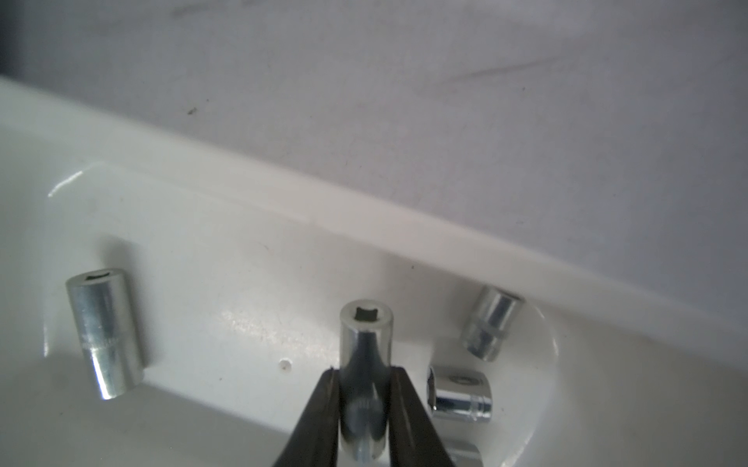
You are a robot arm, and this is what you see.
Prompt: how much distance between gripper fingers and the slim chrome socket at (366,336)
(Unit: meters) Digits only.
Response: 0.030

